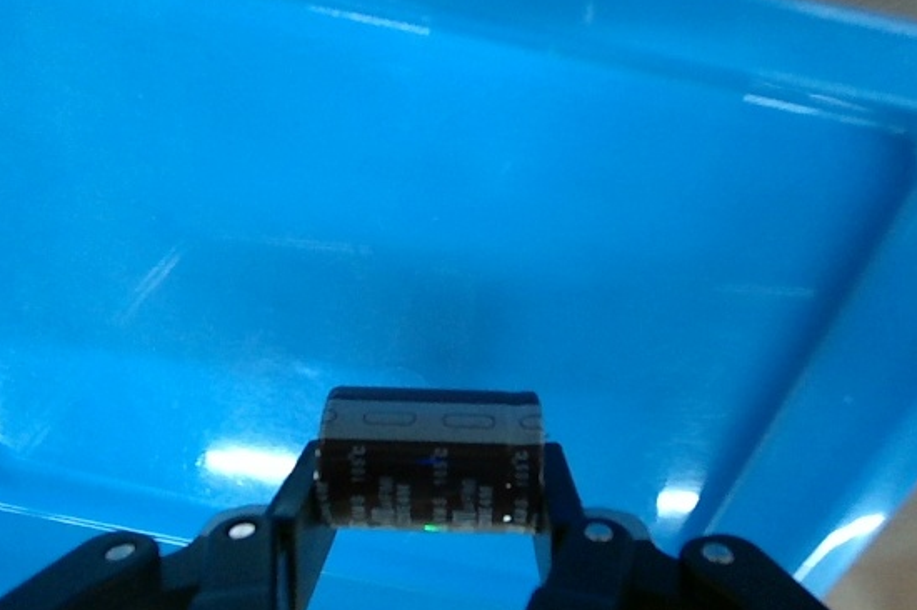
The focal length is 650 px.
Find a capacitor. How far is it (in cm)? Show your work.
Location: (430, 460)
Endpoints: (318, 457), (543, 463)
Size in the image = √((543 - 318)² + (463 - 457)²) = 225 px
True size ≈ 4.8 cm
Depth = focal length × true size / size in the image = 650 × 4.8 / 225 = 13.9 cm
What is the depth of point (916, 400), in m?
0.158
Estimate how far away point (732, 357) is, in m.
0.187
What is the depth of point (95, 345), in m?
0.203
